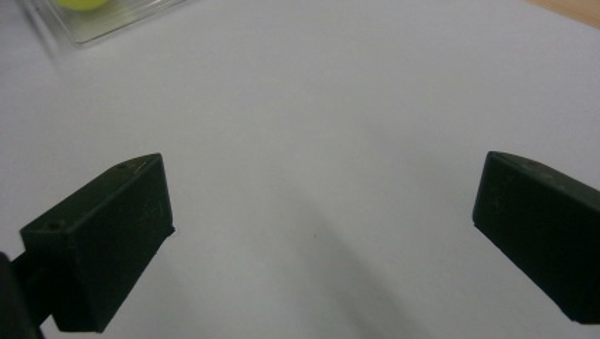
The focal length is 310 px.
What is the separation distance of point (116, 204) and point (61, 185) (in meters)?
0.174

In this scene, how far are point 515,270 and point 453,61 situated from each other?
169 millimetres

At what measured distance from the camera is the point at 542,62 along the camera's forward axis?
0.794 ft

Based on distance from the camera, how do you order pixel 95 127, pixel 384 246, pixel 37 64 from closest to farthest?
pixel 384 246 → pixel 95 127 → pixel 37 64

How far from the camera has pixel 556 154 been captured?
192 mm

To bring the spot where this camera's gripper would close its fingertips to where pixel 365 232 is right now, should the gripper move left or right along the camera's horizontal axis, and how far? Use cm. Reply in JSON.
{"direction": "right", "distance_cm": 2.8}

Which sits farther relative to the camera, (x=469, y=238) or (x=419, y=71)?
(x=419, y=71)

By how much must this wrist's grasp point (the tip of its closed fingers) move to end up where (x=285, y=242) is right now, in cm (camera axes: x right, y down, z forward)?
(-1.7, 3.4, 5.7)

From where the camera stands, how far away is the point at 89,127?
0.224 metres

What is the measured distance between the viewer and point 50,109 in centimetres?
23.7

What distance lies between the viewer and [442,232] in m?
0.167

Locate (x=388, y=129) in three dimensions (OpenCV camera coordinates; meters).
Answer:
(0.061, -0.027, 0.211)

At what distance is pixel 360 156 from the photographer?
19.9cm

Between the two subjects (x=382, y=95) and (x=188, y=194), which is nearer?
(x=188, y=194)

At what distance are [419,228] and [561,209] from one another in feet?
0.348

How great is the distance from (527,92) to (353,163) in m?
0.146

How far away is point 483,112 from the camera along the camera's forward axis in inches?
8.49

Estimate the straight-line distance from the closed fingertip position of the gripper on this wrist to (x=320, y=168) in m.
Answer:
0.083

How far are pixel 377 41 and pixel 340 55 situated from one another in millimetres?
38

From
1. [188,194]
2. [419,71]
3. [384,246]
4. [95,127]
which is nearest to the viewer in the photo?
[384,246]

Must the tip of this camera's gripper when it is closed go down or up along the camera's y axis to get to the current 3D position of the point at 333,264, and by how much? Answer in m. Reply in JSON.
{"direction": "down", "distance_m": 0.043}

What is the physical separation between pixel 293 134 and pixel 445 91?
0.392ft

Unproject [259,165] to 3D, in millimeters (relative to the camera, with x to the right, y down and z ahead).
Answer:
(-26, -2, 198)

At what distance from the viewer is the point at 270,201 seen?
0.603 ft

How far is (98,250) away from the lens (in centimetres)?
5.8

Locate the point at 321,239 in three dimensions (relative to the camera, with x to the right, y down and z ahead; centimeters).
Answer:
(1.2, 3.9, 16.9)
